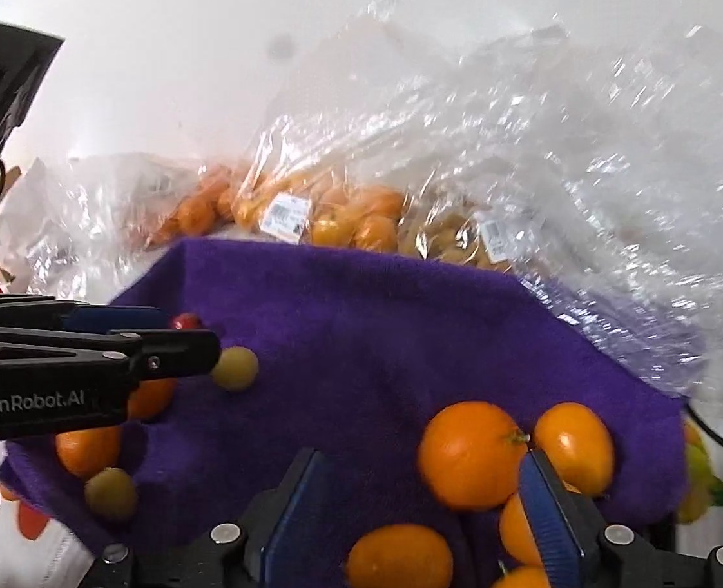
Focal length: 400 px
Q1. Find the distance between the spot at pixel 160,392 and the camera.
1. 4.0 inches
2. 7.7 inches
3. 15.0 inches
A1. 2

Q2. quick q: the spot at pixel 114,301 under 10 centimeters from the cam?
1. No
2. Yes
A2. 1

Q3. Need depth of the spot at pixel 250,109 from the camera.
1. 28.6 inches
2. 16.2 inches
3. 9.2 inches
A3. 2

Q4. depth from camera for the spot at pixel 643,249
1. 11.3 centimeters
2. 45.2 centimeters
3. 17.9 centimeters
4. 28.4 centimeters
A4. 3

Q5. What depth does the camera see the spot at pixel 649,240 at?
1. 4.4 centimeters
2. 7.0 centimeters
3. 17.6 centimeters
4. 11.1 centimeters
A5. 3

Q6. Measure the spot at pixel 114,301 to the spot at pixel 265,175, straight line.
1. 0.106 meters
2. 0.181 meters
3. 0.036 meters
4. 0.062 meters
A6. 2

